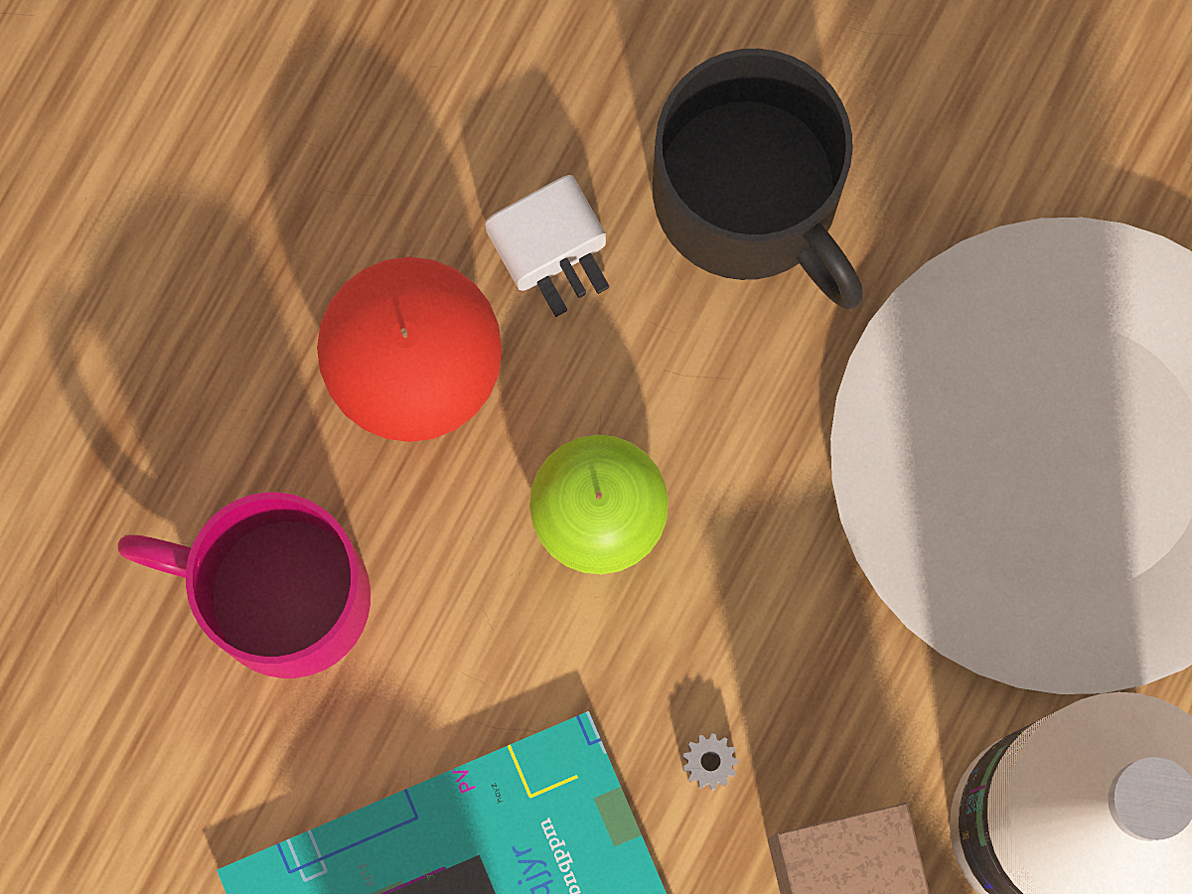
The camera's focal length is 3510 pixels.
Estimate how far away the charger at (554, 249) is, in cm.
161.5
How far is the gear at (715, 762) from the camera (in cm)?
154.4
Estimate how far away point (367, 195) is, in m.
1.62
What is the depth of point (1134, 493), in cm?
159.5
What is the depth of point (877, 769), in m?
1.58
